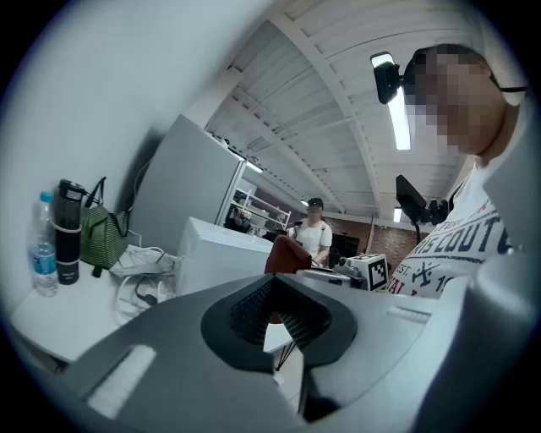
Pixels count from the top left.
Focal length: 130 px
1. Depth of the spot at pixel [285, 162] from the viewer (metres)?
About 3.345 metres
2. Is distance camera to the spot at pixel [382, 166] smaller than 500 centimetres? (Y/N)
Y
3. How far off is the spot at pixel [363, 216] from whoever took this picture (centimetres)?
About 387.5 centimetres
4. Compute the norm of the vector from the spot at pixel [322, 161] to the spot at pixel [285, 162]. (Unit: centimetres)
About 102.4 centimetres
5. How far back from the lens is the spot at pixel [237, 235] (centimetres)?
About 51.1 centimetres
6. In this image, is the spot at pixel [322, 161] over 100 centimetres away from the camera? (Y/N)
Y
